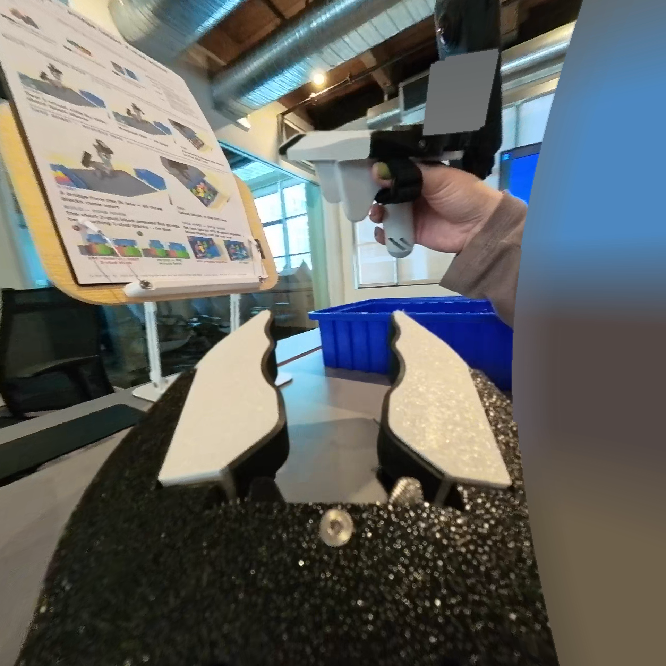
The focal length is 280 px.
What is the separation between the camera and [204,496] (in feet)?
0.189

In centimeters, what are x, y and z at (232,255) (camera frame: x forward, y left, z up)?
(47.9, 17.2, 13.2)

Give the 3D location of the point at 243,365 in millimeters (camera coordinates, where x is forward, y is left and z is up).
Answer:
(93, 30, -11)

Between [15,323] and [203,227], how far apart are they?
1419mm

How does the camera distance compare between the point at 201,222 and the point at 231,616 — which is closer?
the point at 231,616

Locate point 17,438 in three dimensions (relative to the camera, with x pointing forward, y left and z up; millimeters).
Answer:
(328, 370, -124)

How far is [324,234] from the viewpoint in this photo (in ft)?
14.926

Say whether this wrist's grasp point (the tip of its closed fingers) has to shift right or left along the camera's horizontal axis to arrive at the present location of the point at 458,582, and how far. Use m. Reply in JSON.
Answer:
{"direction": "right", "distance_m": 0.019}

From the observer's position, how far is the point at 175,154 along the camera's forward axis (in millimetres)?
441

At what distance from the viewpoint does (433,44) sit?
2864 millimetres

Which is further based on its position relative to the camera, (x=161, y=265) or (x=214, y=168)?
(x=214, y=168)

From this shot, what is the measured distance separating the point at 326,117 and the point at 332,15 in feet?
7.080

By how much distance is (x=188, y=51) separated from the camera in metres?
2.520

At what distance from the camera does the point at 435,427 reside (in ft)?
0.238

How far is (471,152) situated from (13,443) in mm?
557

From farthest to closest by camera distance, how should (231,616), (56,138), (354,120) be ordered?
(354,120), (56,138), (231,616)

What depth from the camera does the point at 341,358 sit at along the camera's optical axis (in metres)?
0.496

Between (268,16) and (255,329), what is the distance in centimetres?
399.7

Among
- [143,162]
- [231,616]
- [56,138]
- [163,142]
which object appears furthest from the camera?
[163,142]

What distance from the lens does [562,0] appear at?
102.77 inches

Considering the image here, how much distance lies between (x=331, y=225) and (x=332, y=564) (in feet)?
15.647

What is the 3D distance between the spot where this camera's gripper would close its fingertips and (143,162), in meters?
0.432

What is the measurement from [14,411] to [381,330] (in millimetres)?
1693

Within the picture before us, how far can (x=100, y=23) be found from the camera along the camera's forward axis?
6.484 ft

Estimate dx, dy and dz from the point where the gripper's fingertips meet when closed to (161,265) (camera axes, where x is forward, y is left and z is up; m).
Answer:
(0.231, 0.231, 0.081)

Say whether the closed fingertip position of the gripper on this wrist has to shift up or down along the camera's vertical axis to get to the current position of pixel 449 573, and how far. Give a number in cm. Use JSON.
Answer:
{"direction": "down", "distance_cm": 4.7}

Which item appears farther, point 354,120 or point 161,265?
point 354,120
